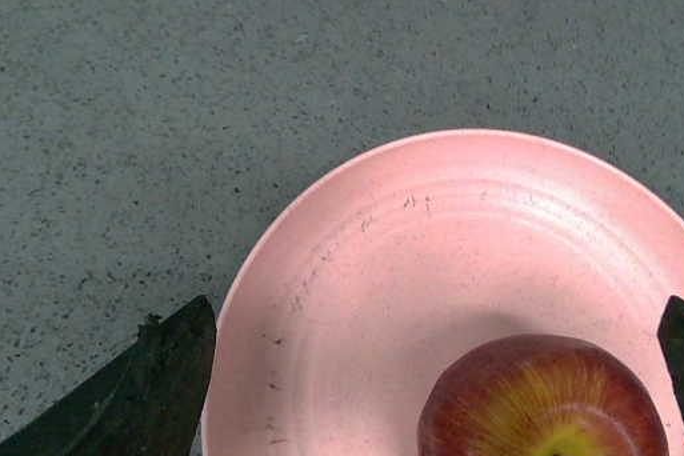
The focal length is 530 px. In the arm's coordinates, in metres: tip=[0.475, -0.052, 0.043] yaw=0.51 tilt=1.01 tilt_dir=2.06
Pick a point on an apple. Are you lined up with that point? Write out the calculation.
Apple: at (540, 431)
Spot straight below the gripper: (389, 413)
Error right in the picture ~ 0.040 m
Error up in the picture ~ -0.013 m
Picture right, in the arm's axes = (cos(yaw), sin(yaw)) = (cos(0.51), sin(0.51)) = (0.873, 0.488)
Picture up, in the arm's axes = (-sin(yaw), cos(yaw)) = (-0.488, 0.873)
Move = error right * picture right + error up * picture up = 0.040 * (0.873, 0.488) + (-0.013) * (-0.488, 0.873) = (0.041, 0.008) m
Goal = tip + move = (0.475, -0.052) + (0.041, 0.008) = (0.516, -0.044) m
Distance to move = sqrt(0.041**2 + 0.008**2) = 0.042 m
Lined up (within 0.02 m)? 0.042 >= 0.02, so no
